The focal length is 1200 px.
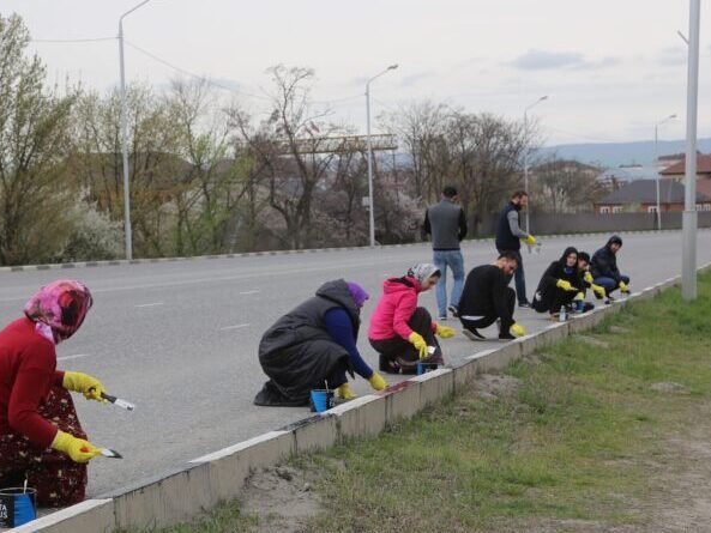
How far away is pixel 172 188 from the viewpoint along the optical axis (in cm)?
5536

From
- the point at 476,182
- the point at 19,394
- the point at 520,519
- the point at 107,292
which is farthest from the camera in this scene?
the point at 476,182

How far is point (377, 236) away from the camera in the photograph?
2620 inches

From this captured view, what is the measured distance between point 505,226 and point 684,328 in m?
2.95

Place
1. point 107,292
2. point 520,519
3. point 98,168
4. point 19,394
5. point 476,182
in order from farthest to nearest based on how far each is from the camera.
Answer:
point 476,182 → point 98,168 → point 107,292 → point 520,519 → point 19,394

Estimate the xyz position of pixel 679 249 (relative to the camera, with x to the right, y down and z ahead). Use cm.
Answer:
(1111, -58, 4183)

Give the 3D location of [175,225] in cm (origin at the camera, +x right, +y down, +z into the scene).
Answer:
(-868, -197, 5785)

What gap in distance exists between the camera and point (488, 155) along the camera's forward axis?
7565 cm

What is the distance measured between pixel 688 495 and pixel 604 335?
25.6 ft

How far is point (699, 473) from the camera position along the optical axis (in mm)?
8016

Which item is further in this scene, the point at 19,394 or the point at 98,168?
the point at 98,168

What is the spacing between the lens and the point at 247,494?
20.5 ft

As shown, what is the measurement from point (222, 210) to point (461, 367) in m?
50.1

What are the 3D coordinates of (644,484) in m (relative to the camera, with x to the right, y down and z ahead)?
(1.79, 1.35, 7.54)

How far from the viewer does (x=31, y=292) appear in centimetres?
2111

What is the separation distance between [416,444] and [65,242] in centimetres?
3651

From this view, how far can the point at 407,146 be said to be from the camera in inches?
2936

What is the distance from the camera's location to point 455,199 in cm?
1610

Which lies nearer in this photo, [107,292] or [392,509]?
[392,509]

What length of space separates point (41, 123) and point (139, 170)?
16.1 m

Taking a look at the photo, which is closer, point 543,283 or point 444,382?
point 444,382

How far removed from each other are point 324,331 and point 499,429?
4.82ft

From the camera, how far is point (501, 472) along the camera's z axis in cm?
735
